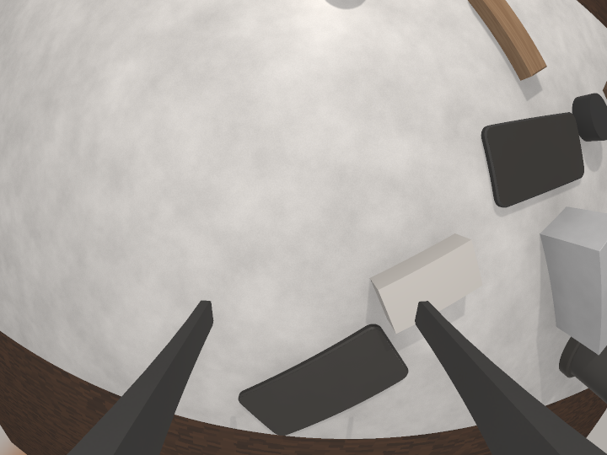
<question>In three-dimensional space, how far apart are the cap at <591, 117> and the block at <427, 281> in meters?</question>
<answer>approximately 0.27 m</answer>
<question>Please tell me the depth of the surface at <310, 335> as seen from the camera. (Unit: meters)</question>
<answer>approximately 0.23 m</answer>
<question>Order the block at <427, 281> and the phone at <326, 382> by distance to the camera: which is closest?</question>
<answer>the block</answer>
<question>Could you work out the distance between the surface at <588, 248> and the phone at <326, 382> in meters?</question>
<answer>approximately 0.26 m</answer>
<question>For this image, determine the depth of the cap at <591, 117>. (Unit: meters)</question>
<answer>approximately 0.17 m</answer>
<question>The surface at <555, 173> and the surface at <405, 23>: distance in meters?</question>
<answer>approximately 0.20 m</answer>
